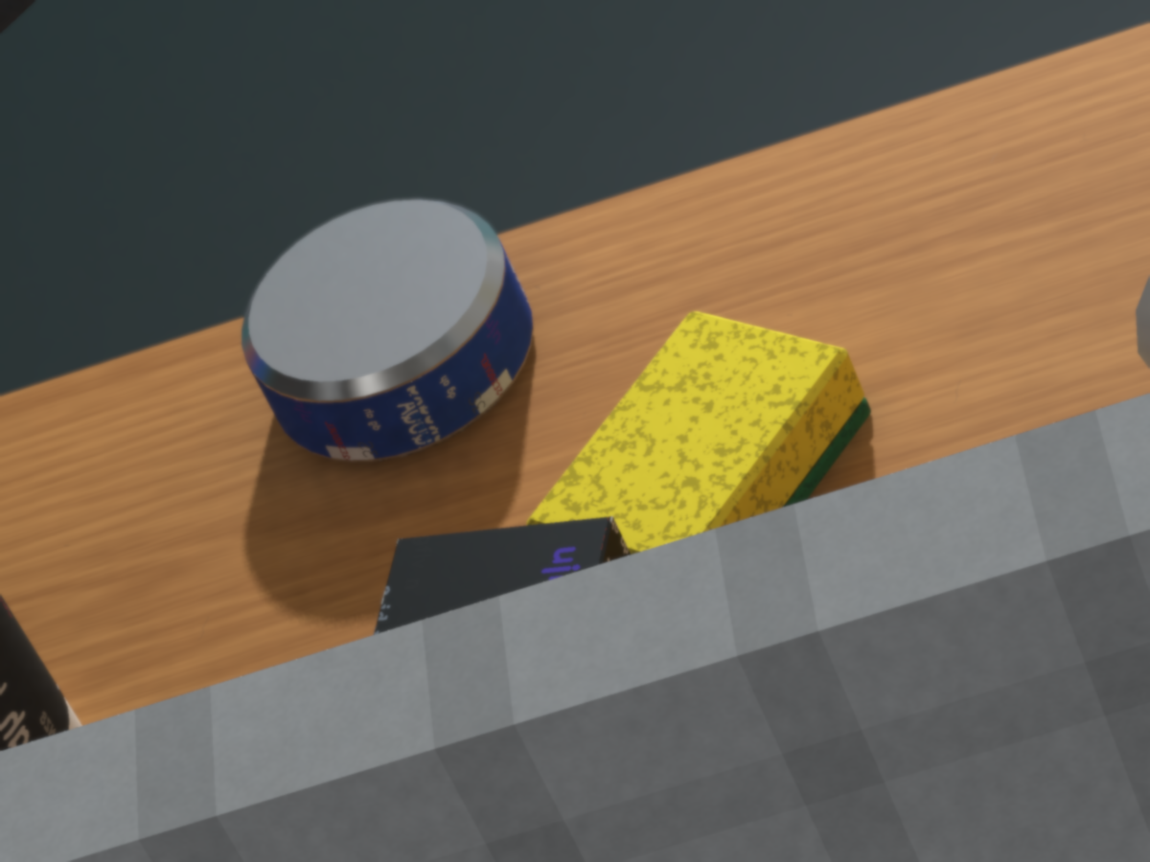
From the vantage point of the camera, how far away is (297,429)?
4.334 ft

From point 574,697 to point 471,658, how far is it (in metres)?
0.015

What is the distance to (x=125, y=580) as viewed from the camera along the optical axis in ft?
4.333

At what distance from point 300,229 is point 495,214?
0.424 feet

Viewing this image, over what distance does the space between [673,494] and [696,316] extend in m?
0.071

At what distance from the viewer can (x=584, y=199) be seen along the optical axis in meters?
2.568

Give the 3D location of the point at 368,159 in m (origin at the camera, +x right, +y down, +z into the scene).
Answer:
(-0.125, -0.165, 2.662)

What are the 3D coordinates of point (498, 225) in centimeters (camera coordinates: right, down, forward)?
(-4.5, -12.1, 257.7)

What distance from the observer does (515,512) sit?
1.285 meters

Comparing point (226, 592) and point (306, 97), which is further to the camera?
point (306, 97)

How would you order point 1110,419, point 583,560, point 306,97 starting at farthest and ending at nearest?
point 306,97, point 583,560, point 1110,419

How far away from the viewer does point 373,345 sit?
1.304 metres

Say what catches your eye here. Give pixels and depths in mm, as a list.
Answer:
- can (387, 330): 1306 mm

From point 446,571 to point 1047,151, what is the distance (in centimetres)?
26.0

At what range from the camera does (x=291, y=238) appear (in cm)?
263.2

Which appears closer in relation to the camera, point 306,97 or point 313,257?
point 313,257

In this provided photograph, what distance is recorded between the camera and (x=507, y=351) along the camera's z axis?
1314 millimetres

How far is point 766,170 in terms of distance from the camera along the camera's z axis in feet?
4.449
